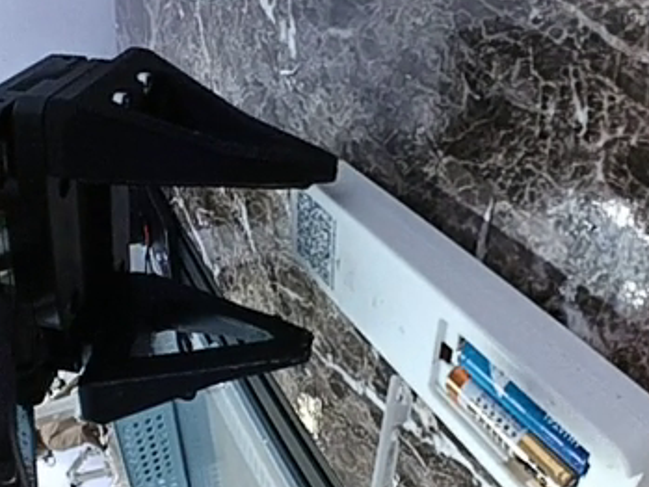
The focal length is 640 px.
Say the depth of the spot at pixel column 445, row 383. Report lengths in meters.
0.151 meters

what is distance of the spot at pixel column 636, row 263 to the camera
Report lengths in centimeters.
11.6 centimeters

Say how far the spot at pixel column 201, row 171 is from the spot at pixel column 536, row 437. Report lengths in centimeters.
10.4 centimeters

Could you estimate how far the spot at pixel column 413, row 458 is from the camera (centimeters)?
21.9 centimeters

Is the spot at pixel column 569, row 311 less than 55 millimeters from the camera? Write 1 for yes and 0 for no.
0

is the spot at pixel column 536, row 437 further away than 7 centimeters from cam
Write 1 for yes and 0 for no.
1

